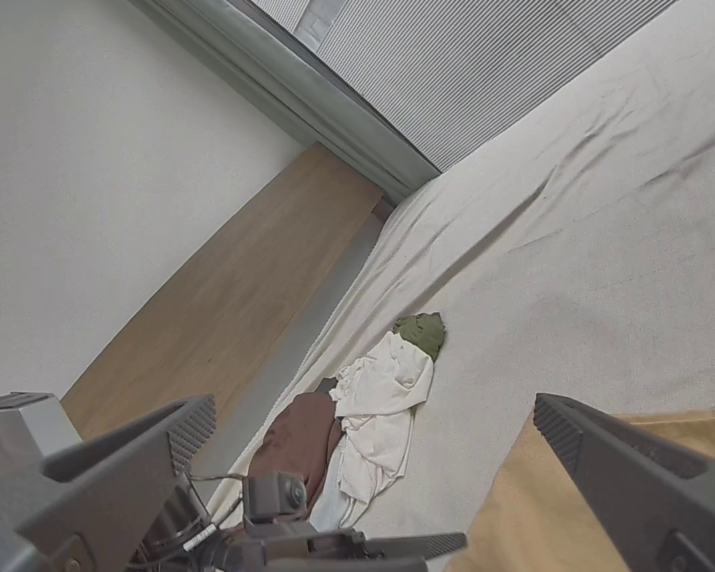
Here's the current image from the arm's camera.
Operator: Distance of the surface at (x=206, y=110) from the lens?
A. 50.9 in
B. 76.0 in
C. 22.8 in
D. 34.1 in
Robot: A
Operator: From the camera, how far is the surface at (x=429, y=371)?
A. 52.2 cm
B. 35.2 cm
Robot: A
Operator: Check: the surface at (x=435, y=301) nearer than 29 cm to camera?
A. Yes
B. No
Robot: B
